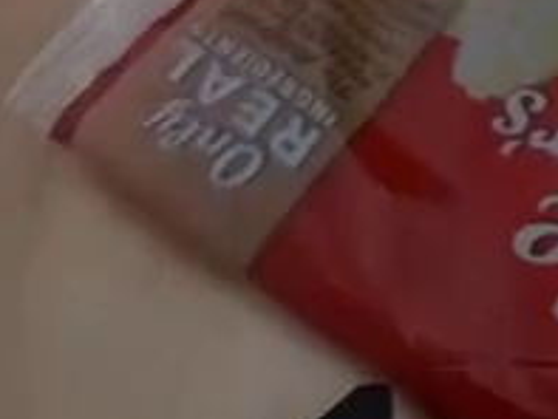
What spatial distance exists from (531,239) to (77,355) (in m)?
0.052

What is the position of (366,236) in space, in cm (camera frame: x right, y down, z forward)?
(1.0, 0.3, 10.5)

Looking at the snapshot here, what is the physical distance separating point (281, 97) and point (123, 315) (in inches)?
1.23

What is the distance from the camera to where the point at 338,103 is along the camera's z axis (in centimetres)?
11.1

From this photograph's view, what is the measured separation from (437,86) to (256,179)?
0.025m

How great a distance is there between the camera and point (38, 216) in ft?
0.360

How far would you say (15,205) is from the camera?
11.0cm

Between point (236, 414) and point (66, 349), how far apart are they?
0.064 ft

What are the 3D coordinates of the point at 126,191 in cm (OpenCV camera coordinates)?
(-1.7, -0.2, 11.1)

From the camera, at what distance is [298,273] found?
0.346ft

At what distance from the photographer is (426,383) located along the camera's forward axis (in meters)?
0.098

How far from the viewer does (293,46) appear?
0.114 metres

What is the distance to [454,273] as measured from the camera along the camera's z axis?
102mm

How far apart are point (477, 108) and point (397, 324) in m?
0.028

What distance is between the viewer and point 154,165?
11.1 centimetres

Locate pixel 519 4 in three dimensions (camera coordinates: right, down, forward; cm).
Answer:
(3.0, -2.6, 11.4)

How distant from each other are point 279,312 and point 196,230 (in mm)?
13

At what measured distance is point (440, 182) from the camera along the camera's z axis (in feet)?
0.350
